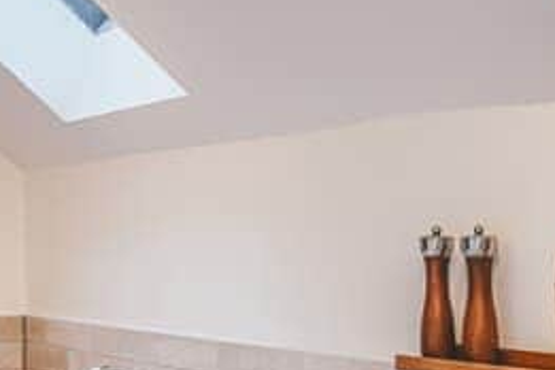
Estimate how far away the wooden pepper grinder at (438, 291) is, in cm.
168.3
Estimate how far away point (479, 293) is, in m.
1.62
